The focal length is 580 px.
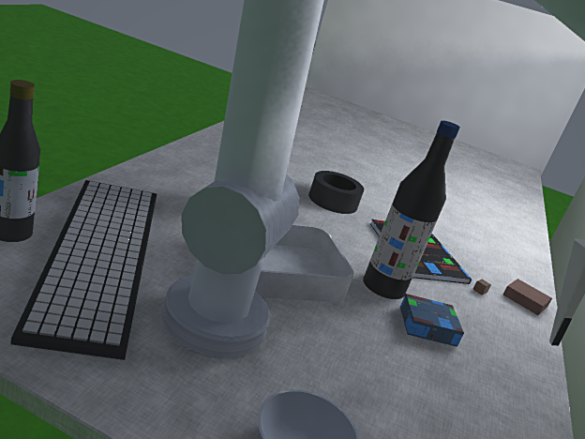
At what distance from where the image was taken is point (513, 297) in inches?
43.26

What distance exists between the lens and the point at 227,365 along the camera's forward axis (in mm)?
729

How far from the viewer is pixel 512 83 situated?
195.5cm

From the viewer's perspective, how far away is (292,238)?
3.395 ft

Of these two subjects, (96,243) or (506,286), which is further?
(506,286)

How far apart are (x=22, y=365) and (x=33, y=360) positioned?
1.3 centimetres

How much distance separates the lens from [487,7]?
190.3 centimetres

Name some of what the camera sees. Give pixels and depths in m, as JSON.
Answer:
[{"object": "bowl", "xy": [308, 432], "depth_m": 0.665}, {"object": "bottle", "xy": [15, 169], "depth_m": 0.773}, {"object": "keyboard", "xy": [91, 275], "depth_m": 0.787}]

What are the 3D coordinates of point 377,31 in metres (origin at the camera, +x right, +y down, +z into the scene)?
(0.299, -0.665, 2.043)

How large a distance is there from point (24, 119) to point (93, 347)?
1.063 feet

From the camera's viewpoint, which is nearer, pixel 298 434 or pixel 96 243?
pixel 298 434

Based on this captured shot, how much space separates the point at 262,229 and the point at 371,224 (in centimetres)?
61.0

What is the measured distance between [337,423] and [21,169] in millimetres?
531

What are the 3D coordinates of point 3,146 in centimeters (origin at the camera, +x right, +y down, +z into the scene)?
(-39.1, -9.8, 76.1)

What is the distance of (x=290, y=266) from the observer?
978 millimetres

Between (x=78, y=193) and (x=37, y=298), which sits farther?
(x=78, y=193)

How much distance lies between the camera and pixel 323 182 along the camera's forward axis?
48.66 inches

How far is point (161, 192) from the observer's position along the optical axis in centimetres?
109.3
